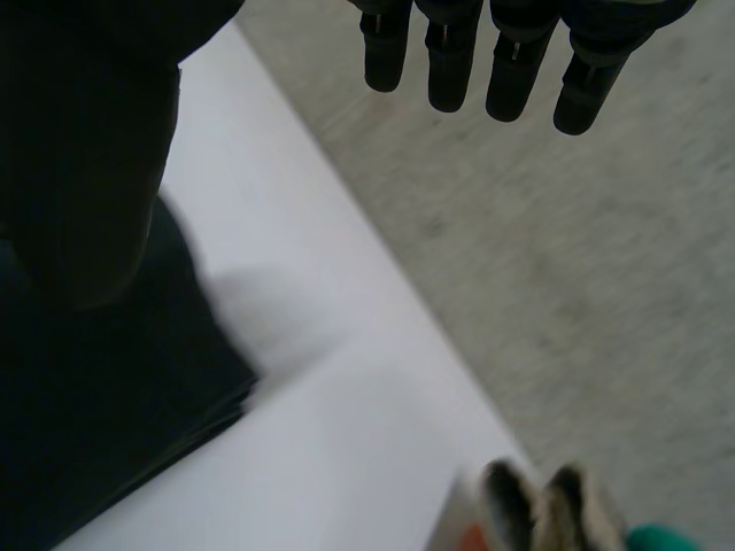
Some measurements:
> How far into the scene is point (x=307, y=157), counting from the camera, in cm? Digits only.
58.1
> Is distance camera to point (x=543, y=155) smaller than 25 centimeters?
No.
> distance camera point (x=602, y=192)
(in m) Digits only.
0.528
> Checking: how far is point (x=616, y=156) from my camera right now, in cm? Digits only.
51.8
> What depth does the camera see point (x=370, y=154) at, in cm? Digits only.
62.5
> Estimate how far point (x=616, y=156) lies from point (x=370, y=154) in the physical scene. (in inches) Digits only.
11.9
